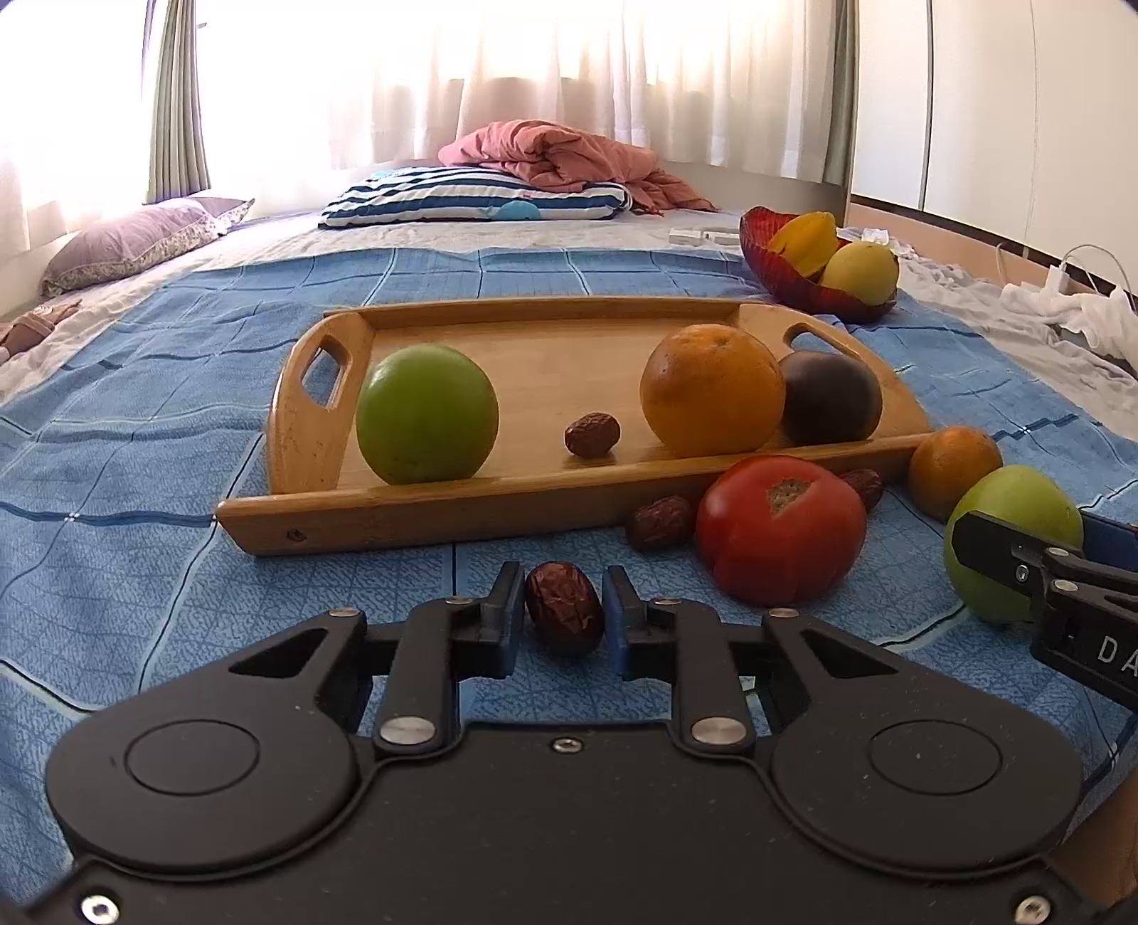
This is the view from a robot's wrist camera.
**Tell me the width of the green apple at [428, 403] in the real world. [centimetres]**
5.6

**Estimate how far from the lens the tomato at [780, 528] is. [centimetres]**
16.7

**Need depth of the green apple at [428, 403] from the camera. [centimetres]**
19.0

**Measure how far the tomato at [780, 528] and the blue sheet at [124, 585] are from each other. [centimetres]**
25.4

